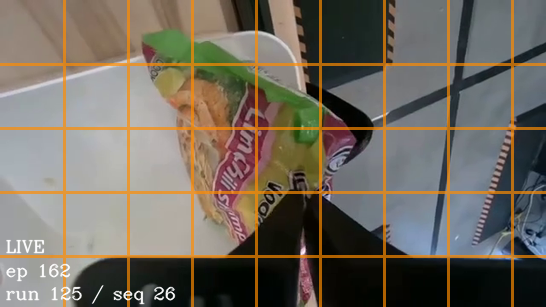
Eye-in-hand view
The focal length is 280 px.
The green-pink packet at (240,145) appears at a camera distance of 11.4 centimeters.
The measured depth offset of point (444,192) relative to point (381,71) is 75.3 centimeters.
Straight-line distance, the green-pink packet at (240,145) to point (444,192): 230.4 centimeters.
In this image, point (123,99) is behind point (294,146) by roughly 8.5 centimeters.
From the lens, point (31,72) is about 16.1 centimeters away.
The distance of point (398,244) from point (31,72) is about 238.7 centimeters.
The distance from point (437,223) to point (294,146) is 253.6 centimeters.
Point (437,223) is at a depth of 220.8 centimeters.
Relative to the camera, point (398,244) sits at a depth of 214.1 centimeters.
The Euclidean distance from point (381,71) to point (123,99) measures 128.6 centimeters.
